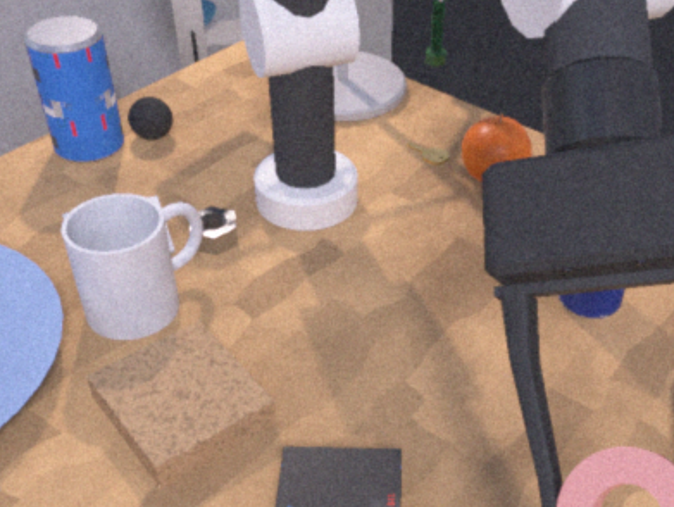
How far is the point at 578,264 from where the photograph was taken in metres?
0.40

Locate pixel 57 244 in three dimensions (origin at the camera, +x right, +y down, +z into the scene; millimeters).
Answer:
(-236, -8, 780)

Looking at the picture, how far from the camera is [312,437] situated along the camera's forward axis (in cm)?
61.3

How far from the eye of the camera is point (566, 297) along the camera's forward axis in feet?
2.28

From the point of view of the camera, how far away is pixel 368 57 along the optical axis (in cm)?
100.6

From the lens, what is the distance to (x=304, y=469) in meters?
0.56

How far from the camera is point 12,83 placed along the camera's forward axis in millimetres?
1106

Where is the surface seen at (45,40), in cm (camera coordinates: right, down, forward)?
(-25.2, -18.6, 80.2)

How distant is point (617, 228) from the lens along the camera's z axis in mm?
388

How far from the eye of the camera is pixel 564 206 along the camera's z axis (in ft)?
1.32

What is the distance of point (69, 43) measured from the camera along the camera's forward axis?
798 mm
